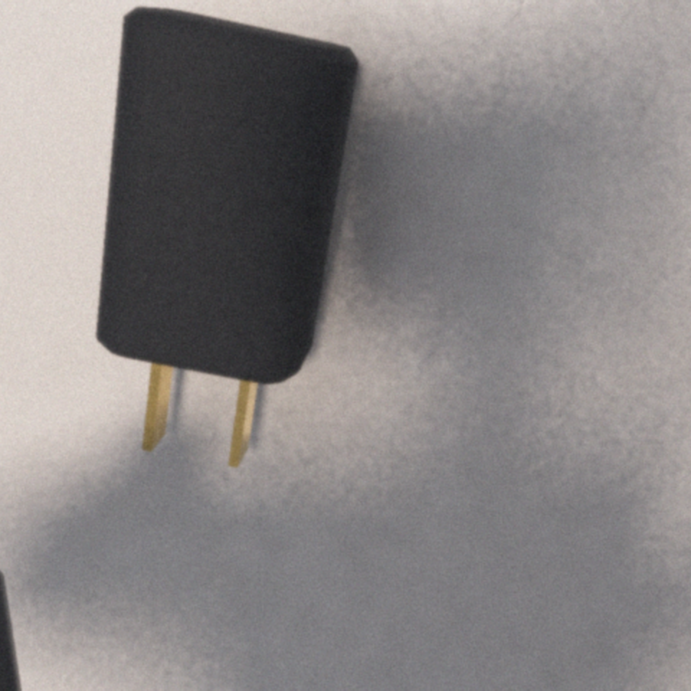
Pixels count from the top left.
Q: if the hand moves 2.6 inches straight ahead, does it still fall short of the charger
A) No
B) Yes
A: A
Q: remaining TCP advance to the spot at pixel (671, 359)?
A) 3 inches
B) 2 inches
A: A
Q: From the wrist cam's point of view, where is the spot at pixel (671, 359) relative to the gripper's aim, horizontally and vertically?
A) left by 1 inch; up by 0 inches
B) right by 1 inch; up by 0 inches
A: B
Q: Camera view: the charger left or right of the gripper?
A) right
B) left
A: B
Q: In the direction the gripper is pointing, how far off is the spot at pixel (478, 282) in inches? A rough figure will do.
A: 3 inches
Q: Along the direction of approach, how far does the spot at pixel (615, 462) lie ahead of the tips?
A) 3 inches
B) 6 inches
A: A
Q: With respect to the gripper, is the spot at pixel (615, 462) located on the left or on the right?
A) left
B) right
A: B
